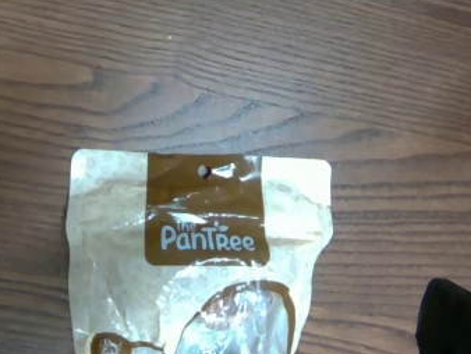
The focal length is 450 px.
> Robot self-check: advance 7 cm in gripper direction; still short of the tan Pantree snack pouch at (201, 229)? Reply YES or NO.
YES.
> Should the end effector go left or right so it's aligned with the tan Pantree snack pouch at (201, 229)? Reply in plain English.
To line up with the tan Pantree snack pouch at (201, 229), the gripper must shift right.
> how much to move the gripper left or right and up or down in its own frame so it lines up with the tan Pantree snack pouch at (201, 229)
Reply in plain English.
In the tool frame, pointing the fingers straight at the tan Pantree snack pouch at (201, 229) calls for a shift of 1.6 cm to the right and 8.1 cm down.
